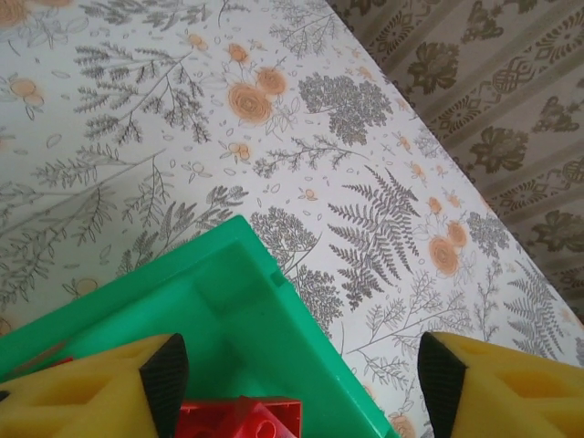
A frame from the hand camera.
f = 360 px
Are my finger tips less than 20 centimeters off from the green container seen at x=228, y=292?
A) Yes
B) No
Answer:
A
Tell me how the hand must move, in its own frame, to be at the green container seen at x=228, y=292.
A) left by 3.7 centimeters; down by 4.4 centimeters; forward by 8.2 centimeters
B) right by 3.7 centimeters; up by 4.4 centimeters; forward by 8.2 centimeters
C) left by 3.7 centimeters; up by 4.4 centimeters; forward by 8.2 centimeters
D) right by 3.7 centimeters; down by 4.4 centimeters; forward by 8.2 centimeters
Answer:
A
